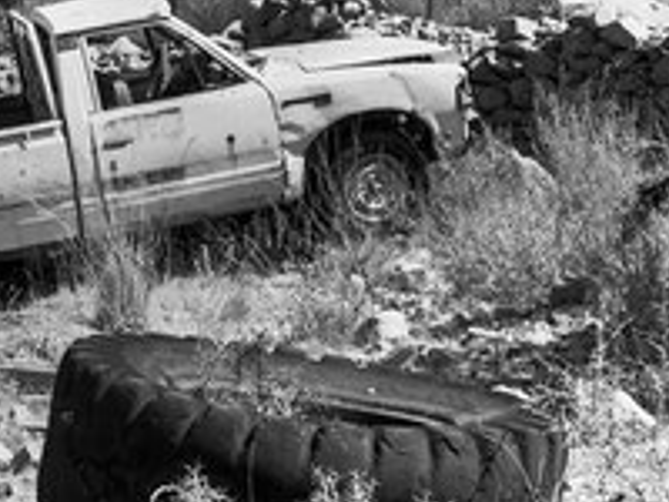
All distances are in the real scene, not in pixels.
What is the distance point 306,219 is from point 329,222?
0.44 feet

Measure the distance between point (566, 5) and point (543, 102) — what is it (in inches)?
110

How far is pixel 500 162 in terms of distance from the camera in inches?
495

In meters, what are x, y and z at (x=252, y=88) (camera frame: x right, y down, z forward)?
(-0.45, -0.89, 11.97)

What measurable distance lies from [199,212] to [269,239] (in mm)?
433

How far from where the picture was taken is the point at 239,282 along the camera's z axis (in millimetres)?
11373

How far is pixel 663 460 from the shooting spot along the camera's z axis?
7.36 metres

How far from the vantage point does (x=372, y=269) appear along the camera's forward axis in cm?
1119

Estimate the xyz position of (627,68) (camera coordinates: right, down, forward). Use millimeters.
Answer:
(1906, -1197, 14534)

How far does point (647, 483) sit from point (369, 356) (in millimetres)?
2606

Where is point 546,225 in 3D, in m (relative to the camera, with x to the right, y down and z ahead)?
(1.05, -0.13, 11.04)

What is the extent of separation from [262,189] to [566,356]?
3097mm

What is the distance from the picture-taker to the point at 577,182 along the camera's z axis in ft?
39.3

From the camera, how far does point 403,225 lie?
1227cm

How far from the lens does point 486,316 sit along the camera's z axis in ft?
33.8

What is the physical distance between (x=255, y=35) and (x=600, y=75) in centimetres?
564

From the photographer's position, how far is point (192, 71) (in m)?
12.0

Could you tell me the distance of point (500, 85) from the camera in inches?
621
